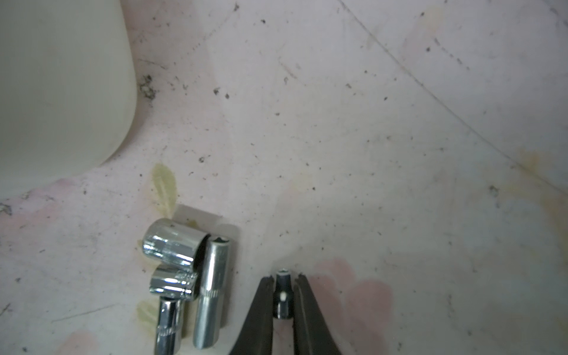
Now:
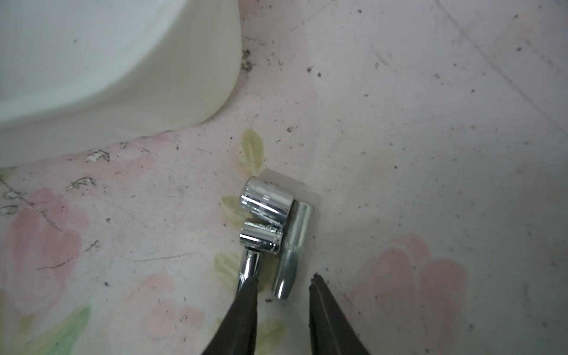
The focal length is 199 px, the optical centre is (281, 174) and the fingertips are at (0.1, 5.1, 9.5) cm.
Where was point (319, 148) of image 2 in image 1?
[234, 177]
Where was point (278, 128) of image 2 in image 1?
[190, 159]
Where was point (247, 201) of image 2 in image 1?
[150, 249]
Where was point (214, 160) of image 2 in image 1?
[125, 202]
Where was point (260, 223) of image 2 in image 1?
[170, 269]
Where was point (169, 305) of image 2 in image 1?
out of view
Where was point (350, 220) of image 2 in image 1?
[272, 250]
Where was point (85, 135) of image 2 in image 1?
out of view
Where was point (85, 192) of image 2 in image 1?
out of view
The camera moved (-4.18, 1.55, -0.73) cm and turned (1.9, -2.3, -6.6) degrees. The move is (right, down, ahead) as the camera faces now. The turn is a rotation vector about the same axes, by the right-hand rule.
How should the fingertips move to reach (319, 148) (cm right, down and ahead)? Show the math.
Match in image 1: (234, 177)
Lens distortion: small
Corrected for the turn = (234, 177) rotated by (-1.9, 2.3, 6.6) degrees = (242, 179)
Shift in x = 242 - 319 = -77 px
Pixels from centre = 242 - 281 = -39 px
Depth = (focal length * move right - pixels from centre * move ahead) / shift = (199 * (-4.18) - (-39) * (-0.73)) / (-77) = (-831.82 - 28.47) / (-77) = -860.29 / (-77) = 11.2 cm
Right of the camera ≈ 2.2 cm
Down from the camera ≈ -1.3 cm
Offset = (right, down, depth) - fingertips = (2.2, -1.3, 11.2) - (0.1, 5.1, 9.5) = (2.1, -6.4, 1.7) cm
If I closed now, would that point be between the fingertips? no
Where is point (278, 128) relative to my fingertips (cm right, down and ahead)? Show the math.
Match in image 1: (190, 159)
Lens distortion: small
Corrected for the turn = (190, 159) rotated by (-1.9, 2.3, 6.6) degrees = (202, 156)
Shift in x = 202 - 278 = -76 px
Pixels from centre = 202 - 281 = -79 px
Depth = (focal length * move right - pixels from centre * move ahead) / shift = (199 * (-4.18) - (-79) * (-0.73)) / (-76) = (-831.82 - 57.67) / (-76) = -889.49 / (-76) = 11.7 cm
Right of the camera ≈ -0.1 cm
Down from the camera ≈ -2.5 cm
Offset = (right, down, depth) - fingertips = (-0.1, -2.5, 11.7) - (0.1, 5.1, 9.5) = (-0.2, -7.6, 2.2) cm
If I closed now, would that point be between the fingertips? no
